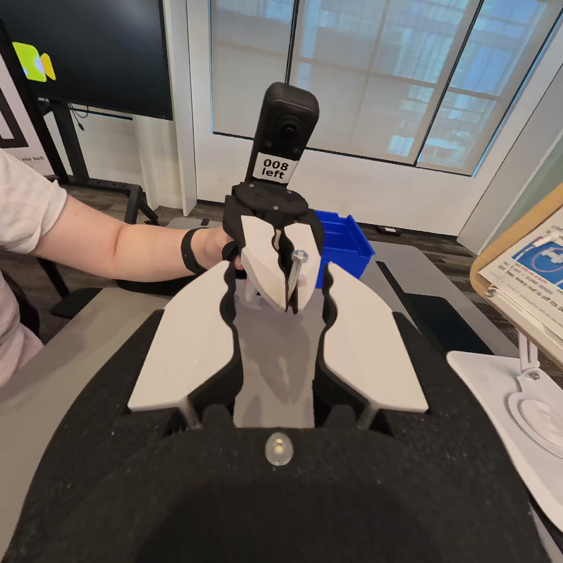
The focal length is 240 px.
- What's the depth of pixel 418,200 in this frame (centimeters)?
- 286.4 centimeters
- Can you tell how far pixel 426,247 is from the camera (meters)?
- 2.800 meters
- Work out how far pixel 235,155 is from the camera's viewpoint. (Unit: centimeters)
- 258.2 centimeters
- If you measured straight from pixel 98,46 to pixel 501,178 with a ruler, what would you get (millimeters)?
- 3598 millimeters
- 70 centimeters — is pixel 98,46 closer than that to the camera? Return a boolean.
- False
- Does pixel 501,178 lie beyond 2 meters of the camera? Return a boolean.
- True
